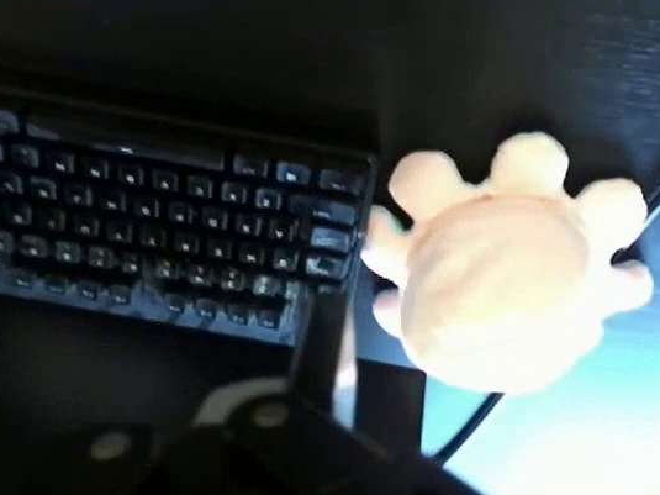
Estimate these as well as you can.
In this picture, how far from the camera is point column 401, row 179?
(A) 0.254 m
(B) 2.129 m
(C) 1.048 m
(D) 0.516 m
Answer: (D)
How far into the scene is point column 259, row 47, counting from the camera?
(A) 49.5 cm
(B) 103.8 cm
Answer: (A)
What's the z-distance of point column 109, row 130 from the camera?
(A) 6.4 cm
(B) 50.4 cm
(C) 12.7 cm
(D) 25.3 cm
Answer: (B)
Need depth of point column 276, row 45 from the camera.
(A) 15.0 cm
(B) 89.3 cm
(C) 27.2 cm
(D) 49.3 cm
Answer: (D)
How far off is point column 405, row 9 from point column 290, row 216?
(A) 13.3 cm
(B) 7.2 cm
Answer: (A)
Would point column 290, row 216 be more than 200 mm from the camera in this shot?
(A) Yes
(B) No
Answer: (A)
